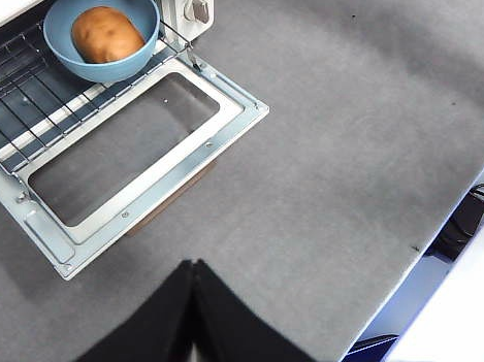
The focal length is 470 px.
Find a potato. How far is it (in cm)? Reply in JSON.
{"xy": [105, 36], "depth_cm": 48.2}
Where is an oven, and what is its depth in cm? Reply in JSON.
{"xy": [79, 157], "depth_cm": 57.6}
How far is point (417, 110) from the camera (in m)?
0.585
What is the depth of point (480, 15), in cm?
65.8
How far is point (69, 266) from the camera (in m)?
0.454
